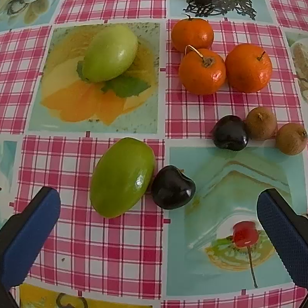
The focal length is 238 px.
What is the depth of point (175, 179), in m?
0.15
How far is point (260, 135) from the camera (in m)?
0.16
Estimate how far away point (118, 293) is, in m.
0.14
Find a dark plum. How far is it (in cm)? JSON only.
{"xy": [173, 187], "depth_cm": 14.6}
